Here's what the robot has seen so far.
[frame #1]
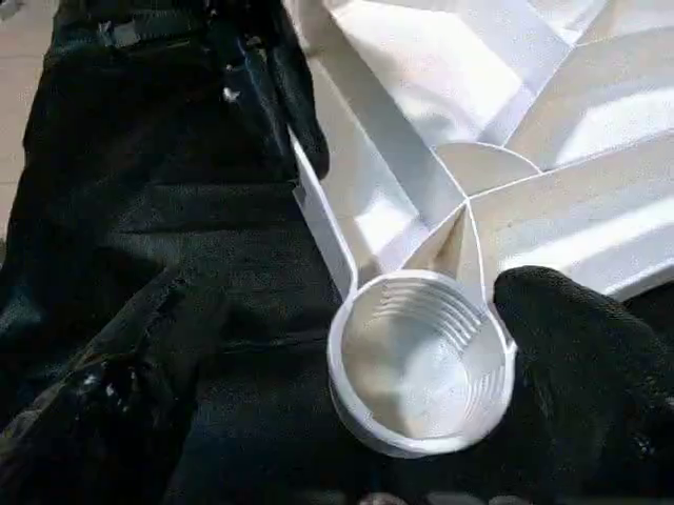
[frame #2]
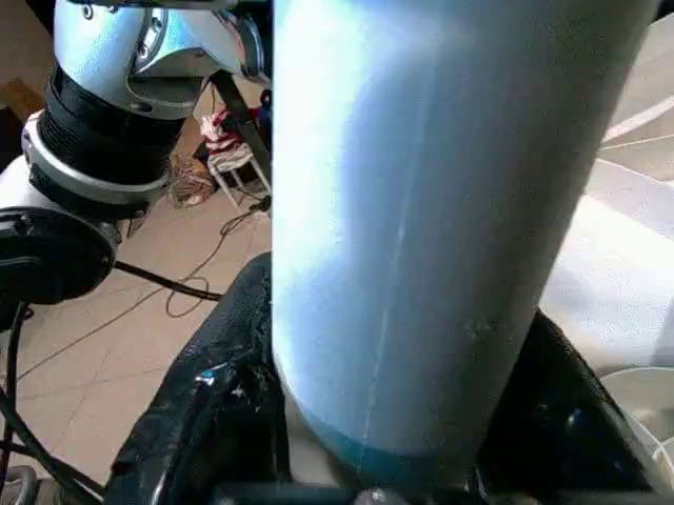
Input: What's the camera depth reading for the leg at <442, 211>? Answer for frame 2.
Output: ~4.9 centimeters
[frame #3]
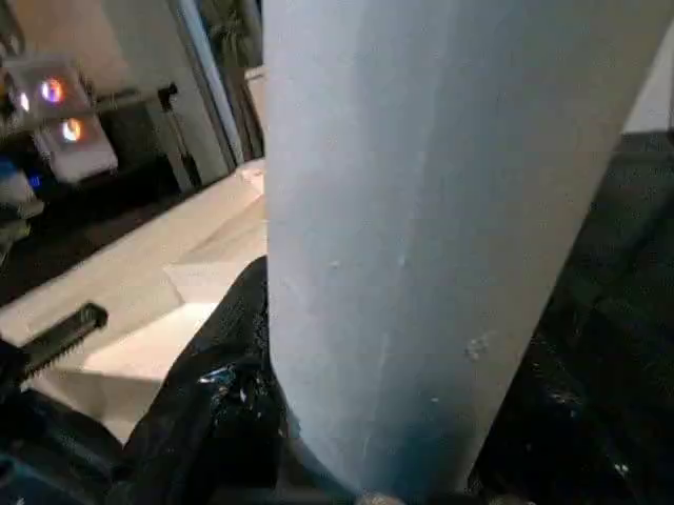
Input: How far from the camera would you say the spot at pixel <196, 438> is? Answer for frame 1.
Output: ~15.0 centimeters
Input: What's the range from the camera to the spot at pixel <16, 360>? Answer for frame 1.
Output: ~15.7 centimeters
